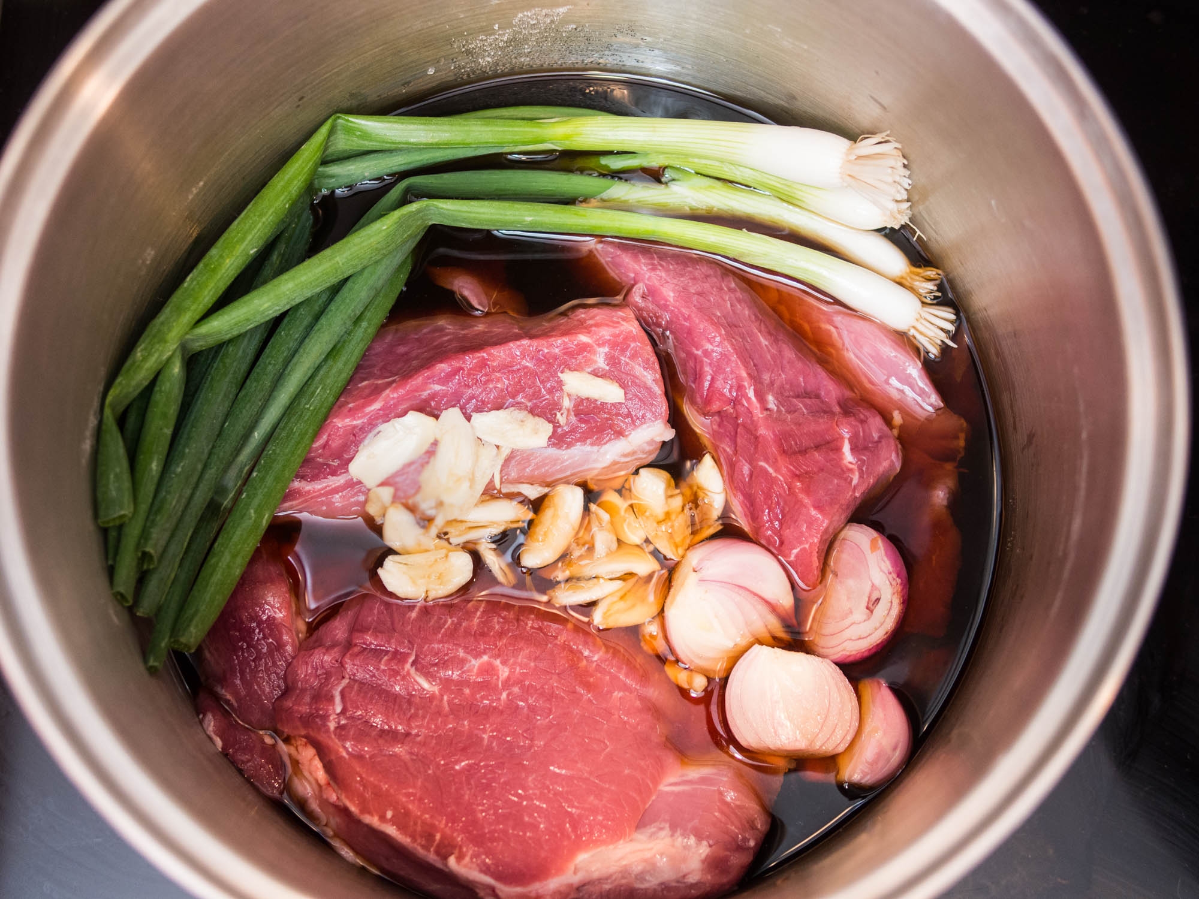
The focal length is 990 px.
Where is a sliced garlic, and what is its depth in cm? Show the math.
Position in the image: (608, 564)
Endpoints: (550, 572), (656, 558)
Size in pixels = sqrt((656 - 550)^2 + (572 - 558)^2) = 107 px
Actual size: about 2.8 cm
Distance = focal length * actual size / size in pixels = 990 * 2.8 / 107 = 25.9 cm
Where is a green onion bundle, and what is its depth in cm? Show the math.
Position in the image: (342, 292)
Endpoints: (102, 442), (887, 136)
Size in pixels = sqrt((887 - 102)^2 + (442 - 136)^2) = 843 px
Actual size: about 21.1 cm
Distance = focal length * actual size / size in pixels = 990 * 21.1 / 843 = 24.8 cm
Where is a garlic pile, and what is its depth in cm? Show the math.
Position in the image: (621, 539)
Endpoints: (549, 578), (722, 486)
Size in pixels = sqrt((722 - 549)^2 + (578 - 486)^2) = 196 px
Actual size: about 5.1 cm
Distance = focal length * actual size / size in pixels = 990 * 5.1 / 196 = 25.8 cm
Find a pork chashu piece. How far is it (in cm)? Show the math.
Position in the image: (495, 383)
Endpoints: (322, 427), (660, 373)
Size in pixels = sqrt((660 - 322)^2 + (427 - 373)^2) = 342 px
Actual size: about 8.9 cm
Distance = focal length * actual size / size in pixels = 990 * 8.9 / 342 = 25.8 cm
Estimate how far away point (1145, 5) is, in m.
0.270
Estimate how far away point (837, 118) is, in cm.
27.3
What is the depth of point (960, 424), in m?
0.275
